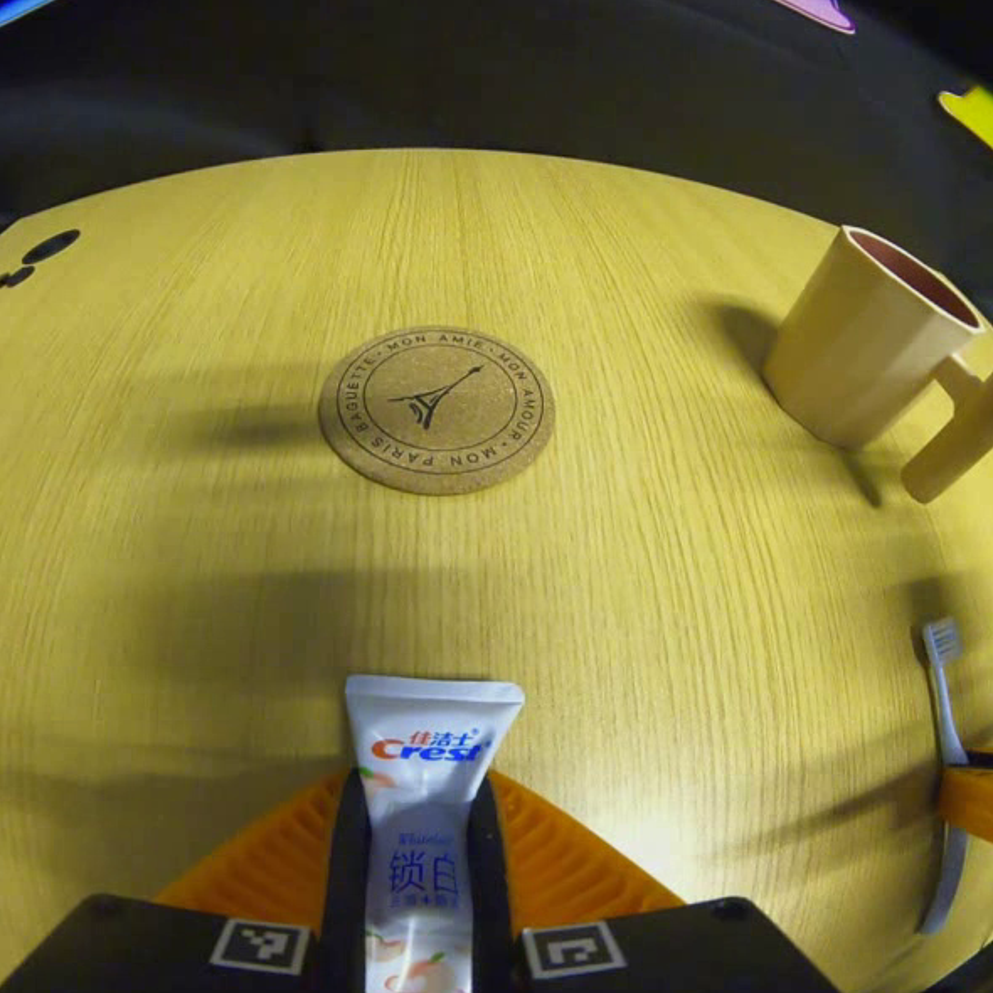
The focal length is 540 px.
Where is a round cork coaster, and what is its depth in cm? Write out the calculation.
Location: (438, 404)
Edge pixels: (318, 410), (554, 410)
Size in pixels = 554 - 318 = 236 px
True size ≈ 9.2 cm
Depth = focal length * true size / size in pixels = 540 * 9.2 / 236 = 21.1 cm
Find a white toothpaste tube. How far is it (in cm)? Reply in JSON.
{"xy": [431, 724], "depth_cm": 12.5}
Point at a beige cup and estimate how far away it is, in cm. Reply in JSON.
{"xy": [842, 379], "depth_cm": 16.1}
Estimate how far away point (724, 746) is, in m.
0.143
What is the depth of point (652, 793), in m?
0.138
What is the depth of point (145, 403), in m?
0.201
